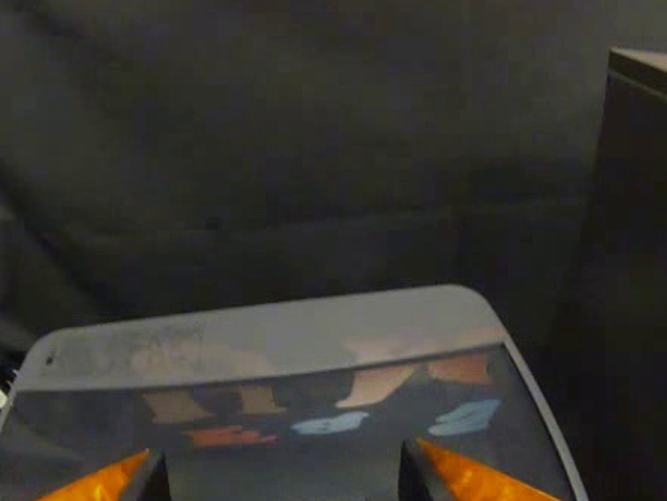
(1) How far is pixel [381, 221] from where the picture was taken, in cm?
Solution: It's 66.1 centimetres away.
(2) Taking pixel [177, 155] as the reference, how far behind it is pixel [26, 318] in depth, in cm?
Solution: My estimate is 13.4 centimetres.
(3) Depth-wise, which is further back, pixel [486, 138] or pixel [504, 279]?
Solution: That would be pixel [504, 279].
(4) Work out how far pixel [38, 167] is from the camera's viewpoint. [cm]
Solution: About 55.9 centimetres from the camera.
